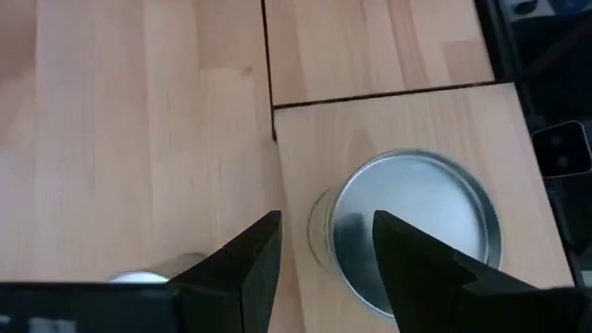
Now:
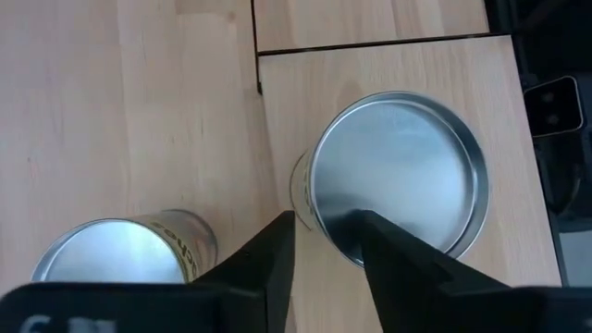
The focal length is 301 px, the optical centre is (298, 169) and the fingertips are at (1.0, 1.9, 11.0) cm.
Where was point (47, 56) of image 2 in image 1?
[82, 108]
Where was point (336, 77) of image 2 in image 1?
[347, 127]
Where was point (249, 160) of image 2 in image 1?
[264, 204]
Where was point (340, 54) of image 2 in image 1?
[350, 105]
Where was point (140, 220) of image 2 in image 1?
[160, 270]
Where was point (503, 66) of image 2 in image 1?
[509, 113]
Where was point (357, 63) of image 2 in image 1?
[366, 113]
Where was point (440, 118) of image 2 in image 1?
[452, 171]
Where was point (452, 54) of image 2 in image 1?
[458, 102]
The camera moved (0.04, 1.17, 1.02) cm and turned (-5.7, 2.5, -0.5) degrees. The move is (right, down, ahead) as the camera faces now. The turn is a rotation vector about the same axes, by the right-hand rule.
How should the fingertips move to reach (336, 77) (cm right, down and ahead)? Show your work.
Same point in image 1: (347, 127)
Lens distortion: small
With the camera's turn undone = (347, 127) rotated by (5.7, -2.5, 0.5) degrees = (335, 97)
Shift in y = 97 - 77 = 20 px
Pixels from centre = 97 - 169 = -72 px
Depth = (focal length · move down - pixels from centre · move ahead) / shift = (301 · 1.17 - (-72) · 1.02) / 20 = (352.17 - (-73.44)) / 20 = 425.61 / 20 = 21.3 cm
Right of the camera = (x - centre x) · depth / focal length = (336 - 298) · 21.3 / 301 = 2.7 cm
Down from the camera = (y - centre y) · depth / focal length = (77 - 169) · 21.3 / 301 = -6.5 cm
Offset = (right, down, depth) - fingertips = (2.7, -6.5, 21.3) - (1.0, 1.9, 11.0) = (1.7, -8.4, 10.3) cm
Is that point where the fingertips would close? no
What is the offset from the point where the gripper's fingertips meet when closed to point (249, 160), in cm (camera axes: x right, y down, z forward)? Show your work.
Same point in image 1: (264, 204)
Lens distortion: small
With the camera's turn undone = (264, 204) rotated by (5.7, -2.5, 0.5) degrees = (251, 174)
Shift in y = 174 - 160 = 14 px
Pixels from centre = 174 - 169 = 5 px
Depth = (focal length · move down - pixels from centre · move ahead) / shift = (301 · 1.17 - 5 · 1.02) / 14 = (352.17 - 5.1) / 14 = 347.07 / 14 = 24.8 cm
Right of the camera = (x - centre x) · depth / focal length = (249 - 298) · 24.8 / 301 = -4.0 cm
Down from the camera = (y - centre y) · depth / focal length = (160 - 169) · 24.8 / 301 = -0.7 cm
Offset = (right, down, depth) - fingertips = (-4.0, -0.7, 24.8) - (1.0, 1.9, 11.0) = (-5.0, -2.6, 13.8) cm
Is that point where the fingertips would close? no
